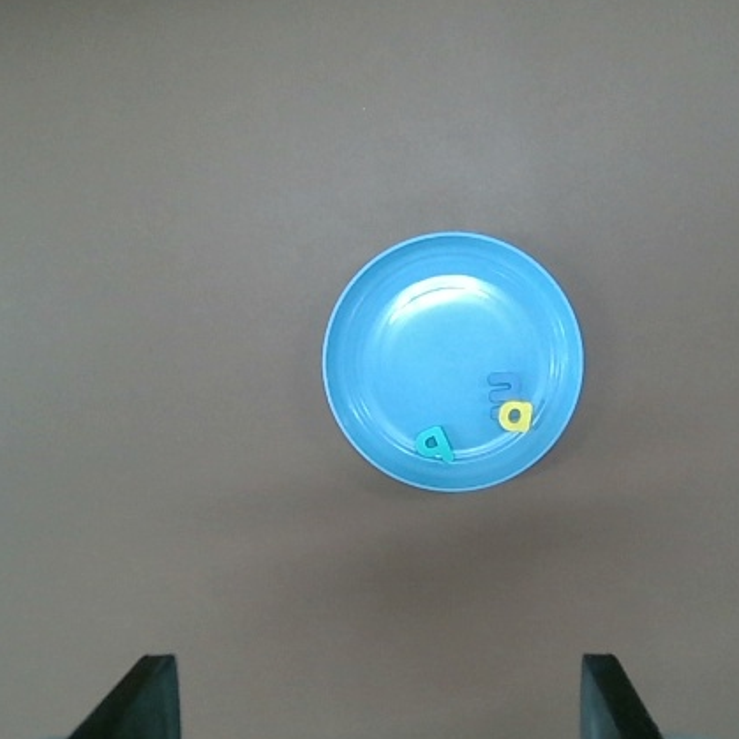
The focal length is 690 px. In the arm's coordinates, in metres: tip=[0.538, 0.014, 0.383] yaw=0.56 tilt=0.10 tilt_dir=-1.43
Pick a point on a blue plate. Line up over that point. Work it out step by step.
Blue plate: pixel (404, 325)
Where the gripper would land: (431, 405)
Offset right in the image ~ -0.020 m
Offset up in the image ~ 0.063 m
Image right, in the arm's axes = (cos(yaw), sin(yaw)) = (cos(0.56), sin(0.56)) = (0.847, 0.531)
Image up, in the arm's axes = (-sin(yaw), cos(yaw)) = (-0.531, 0.847)
Move = offset right * image right + offset up * image up = -0.020 * (0.847, 0.531) + 0.063 * (-0.531, 0.847) = (-0.050, 0.043) m
Target = tip + move = (0.538, 0.014) + (-0.050, 0.043) = (0.488, 0.057) m
Length of the move = sqrt((-0.050)**2 + 0.043**2) = 0.066 m
Lined up already (within 0.02 m)? 0.066 >= 0.02, so no
